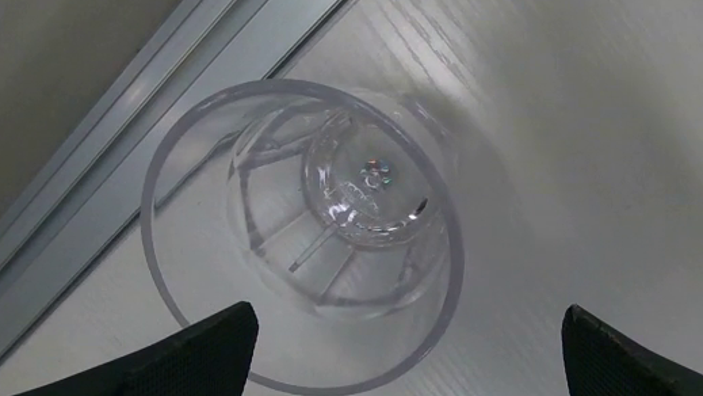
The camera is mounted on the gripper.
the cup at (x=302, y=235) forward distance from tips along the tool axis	0.07 metres.
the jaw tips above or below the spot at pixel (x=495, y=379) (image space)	Above.
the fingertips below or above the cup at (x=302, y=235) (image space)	Below.
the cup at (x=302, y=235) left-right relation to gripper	Left.
